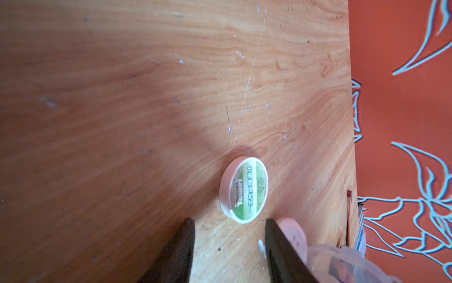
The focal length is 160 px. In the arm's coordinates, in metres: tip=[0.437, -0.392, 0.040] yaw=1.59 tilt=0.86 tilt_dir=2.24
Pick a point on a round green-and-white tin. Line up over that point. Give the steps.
Round green-and-white tin: at (244, 190)
Spot straight below the gripper: (212, 217)
Error right in the image ≈ 0.020 m
Error up in the image ≈ 0.016 m
Image right, in the arm's axes = (cos(yaw), sin(yaw)) = (cos(1.59), sin(1.59)) = (-0.019, 1.000)
Image up, in the arm's axes = (-sin(yaw), cos(yaw)) = (-1.000, -0.019)
Move = error right * image right + error up * image up = 0.020 * (-0.019, 1.000) + 0.016 * (-1.000, -0.019) = (-0.016, 0.020) m
Goal = tip + move = (0.437, -0.392) + (-0.016, 0.020) = (0.421, -0.372) m
Length of the move = sqrt((-0.016)^2 + 0.020^2) = 0.026 m
Lined up already (within 0.02 m)? 0.026 >= 0.02, so no
